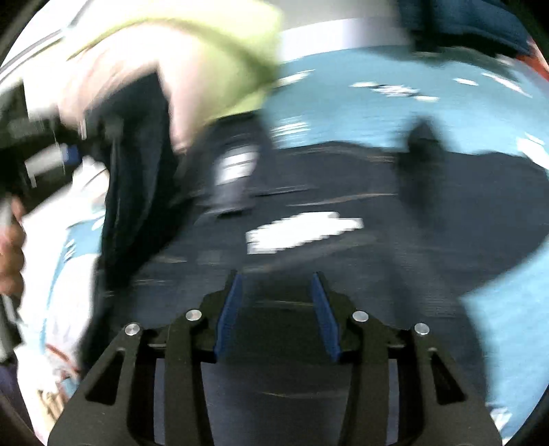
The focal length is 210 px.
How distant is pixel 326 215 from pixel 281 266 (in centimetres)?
6.6

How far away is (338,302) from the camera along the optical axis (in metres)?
0.088

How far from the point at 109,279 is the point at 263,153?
0.302m

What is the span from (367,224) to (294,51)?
78.6cm

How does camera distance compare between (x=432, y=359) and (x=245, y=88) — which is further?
(x=245, y=88)

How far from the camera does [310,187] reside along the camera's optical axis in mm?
238

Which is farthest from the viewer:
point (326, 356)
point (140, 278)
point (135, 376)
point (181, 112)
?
point (181, 112)

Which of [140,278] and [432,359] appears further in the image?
[140,278]

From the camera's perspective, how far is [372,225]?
173 millimetres

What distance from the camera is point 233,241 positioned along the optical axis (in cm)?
23.2

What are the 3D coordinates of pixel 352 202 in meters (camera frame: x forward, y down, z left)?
(0.201, -0.021, -0.078)

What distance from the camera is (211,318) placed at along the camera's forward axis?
0.078m

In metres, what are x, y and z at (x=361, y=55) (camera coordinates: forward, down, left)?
(0.476, -0.543, -0.280)

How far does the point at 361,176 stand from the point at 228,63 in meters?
0.340

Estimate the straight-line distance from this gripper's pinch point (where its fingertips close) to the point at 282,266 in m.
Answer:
0.065

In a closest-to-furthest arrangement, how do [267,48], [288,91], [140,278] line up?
[140,278]
[267,48]
[288,91]

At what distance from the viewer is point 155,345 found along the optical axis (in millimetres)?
63

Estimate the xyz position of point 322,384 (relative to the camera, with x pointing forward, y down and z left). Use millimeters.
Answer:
(126, 123, -37)

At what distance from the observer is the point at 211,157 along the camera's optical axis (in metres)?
0.315

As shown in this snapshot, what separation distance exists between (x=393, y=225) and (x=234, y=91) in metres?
0.392

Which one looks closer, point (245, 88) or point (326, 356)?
point (326, 356)

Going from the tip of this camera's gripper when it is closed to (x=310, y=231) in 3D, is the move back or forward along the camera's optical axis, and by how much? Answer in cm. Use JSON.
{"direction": "forward", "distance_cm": 7.0}

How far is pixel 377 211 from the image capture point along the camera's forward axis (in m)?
0.182

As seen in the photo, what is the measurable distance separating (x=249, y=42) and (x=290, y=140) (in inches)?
9.94

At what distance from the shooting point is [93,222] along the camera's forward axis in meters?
0.464

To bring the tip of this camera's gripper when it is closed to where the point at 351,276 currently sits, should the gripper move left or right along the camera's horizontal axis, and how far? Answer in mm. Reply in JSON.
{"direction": "right", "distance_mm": 61}

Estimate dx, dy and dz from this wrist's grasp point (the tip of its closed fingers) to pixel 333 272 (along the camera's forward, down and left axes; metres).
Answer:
(0.039, 0.004, -0.048)
